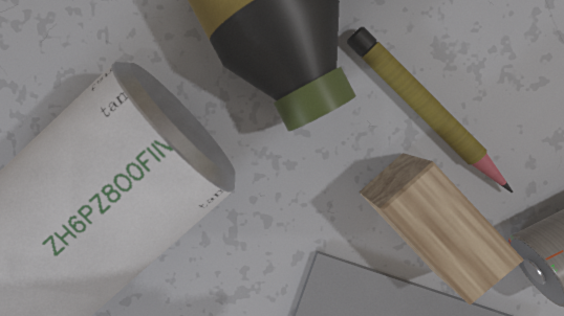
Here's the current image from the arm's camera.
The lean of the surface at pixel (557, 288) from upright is 1°.
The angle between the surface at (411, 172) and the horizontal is 89°.
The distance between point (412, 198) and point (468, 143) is 46 mm.
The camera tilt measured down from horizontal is 83°.
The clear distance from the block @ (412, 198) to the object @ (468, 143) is 16 mm.
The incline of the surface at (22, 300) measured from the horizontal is 19°.
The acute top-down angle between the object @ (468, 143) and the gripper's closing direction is 46°.
